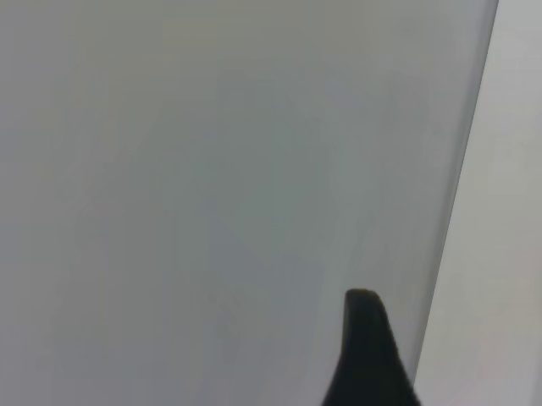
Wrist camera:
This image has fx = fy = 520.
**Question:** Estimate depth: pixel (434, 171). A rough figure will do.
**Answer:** Approximately 54 centimeters

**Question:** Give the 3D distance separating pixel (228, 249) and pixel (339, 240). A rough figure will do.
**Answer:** Approximately 12 centimeters

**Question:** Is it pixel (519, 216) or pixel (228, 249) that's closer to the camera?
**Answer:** Pixel (228, 249)

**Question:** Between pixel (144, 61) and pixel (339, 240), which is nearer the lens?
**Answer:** Pixel (144, 61)

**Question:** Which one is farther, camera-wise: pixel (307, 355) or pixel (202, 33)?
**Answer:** Pixel (307, 355)

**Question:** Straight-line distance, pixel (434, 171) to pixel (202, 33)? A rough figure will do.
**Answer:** Approximately 28 centimeters

